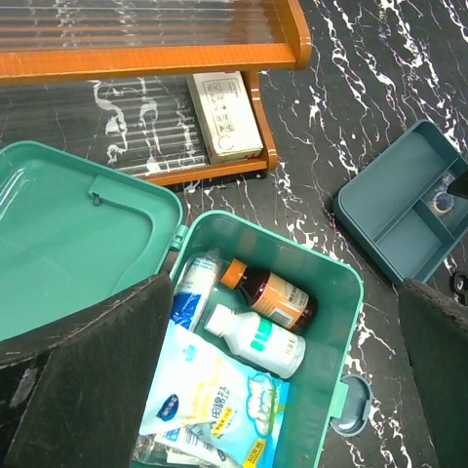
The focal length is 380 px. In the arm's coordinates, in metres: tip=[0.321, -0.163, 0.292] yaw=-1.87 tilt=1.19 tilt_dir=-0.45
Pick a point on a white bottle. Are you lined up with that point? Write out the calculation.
White bottle: at (253, 338)
Spot straight below the gripper: (198, 324)
Offset right in the picture ≈ 0.052 m
Offset up in the picture ≈ -0.013 m
Picture right, in the arm's axes = (cos(yaw), sin(yaw)) = (cos(-1.87), sin(-1.87)) = (-0.295, -0.956)
Picture up, in the arm's axes = (-sin(yaw), cos(yaw)) = (0.956, -0.295)
Move = offset right × picture right + offset up × picture up = 0.052 × (-0.295, -0.956) + (-0.013) × (0.956, -0.295) = (-0.028, -0.046) m
Goal = tip + move = (0.321, -0.163) + (-0.028, -0.046) = (0.293, -0.209) m
Distance to move = √((-0.028)² + (-0.046)²) = 0.054 m
Lined up (within 0.02 m)? 0.054 ≥ 0.02, so no
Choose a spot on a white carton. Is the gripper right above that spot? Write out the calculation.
White carton: at (219, 97)
Spot straight below the gripper: (198, 324)
Offset right in the picture ≈ 0.003 m
Offset up in the picture ≈ 0.245 m
Picture right, in the arm's axes = (cos(yaw), sin(yaw)) = (cos(-1.87), sin(-1.87)) = (-0.295, -0.956)
Picture up, in the arm's axes = (-sin(yaw), cos(yaw)) = (0.956, -0.295)
Move = offset right × picture right + offset up × picture up = 0.003 × (-0.295, -0.956) + 0.245 × (0.956, -0.295) = (0.233, -0.075) m
Goal = tip + move = (0.321, -0.163) + (0.233, -0.075) = (0.554, -0.238) m
Distance to move = √(0.233² + (-0.075)²) = 0.245 m
Lined up (within 0.02 m)? 0.245 ≥ 0.02, so no
